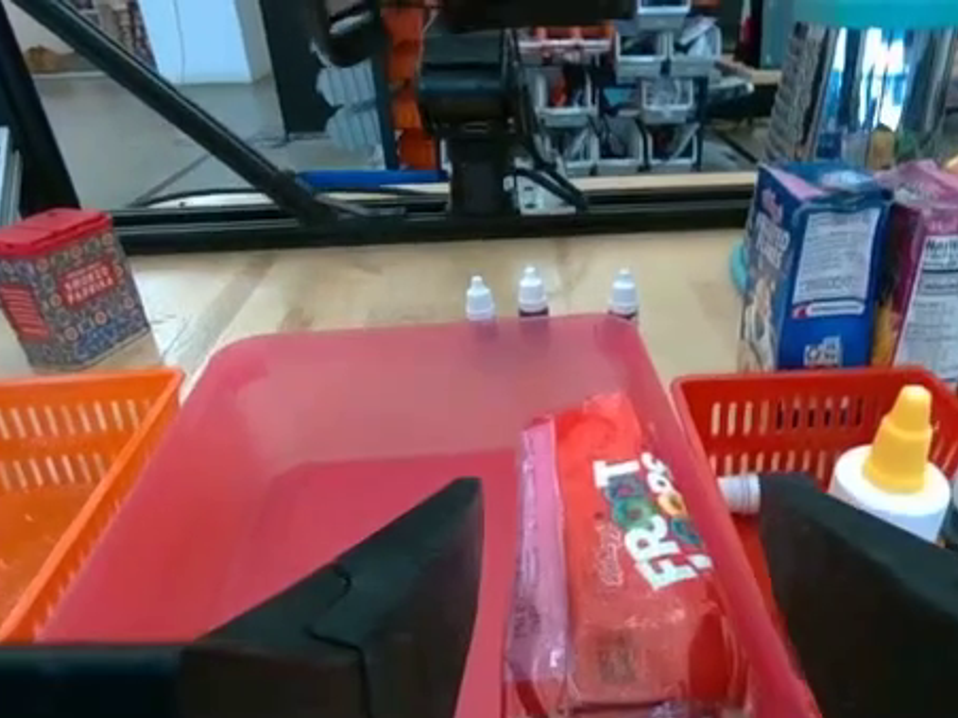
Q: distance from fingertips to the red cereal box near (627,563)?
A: 1.1 centimeters, roughly.
